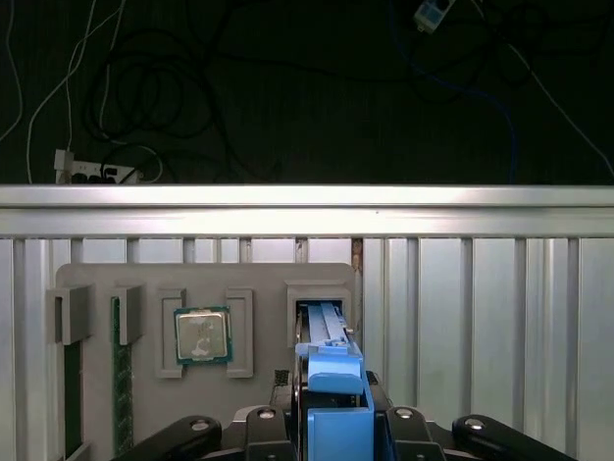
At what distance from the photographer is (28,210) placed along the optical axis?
27.0 cm

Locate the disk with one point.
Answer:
[332,340]

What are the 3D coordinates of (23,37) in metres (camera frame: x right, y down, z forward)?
(-0.804, -0.546, 1.097)

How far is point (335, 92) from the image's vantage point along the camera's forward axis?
1.094 m

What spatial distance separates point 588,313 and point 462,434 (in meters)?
0.241

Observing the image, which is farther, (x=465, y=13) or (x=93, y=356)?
(x=465, y=13)

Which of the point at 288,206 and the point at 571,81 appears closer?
the point at 288,206

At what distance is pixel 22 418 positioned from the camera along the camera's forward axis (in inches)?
10.58

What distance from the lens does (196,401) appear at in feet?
0.871

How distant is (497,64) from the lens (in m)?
1.110

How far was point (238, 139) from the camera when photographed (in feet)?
3.575

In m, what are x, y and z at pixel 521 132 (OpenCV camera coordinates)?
(0.618, -0.282, 1.115)

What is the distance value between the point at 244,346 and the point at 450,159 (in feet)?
3.288

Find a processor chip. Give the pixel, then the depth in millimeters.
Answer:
[201, 335], 254 millimeters

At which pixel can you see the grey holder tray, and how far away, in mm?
[257, 281], 267 mm

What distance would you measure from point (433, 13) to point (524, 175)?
527 mm

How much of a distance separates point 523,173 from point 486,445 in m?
1.190

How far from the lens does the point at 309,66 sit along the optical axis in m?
1.090

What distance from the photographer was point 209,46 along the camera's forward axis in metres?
1.086

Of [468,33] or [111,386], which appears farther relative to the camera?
[468,33]
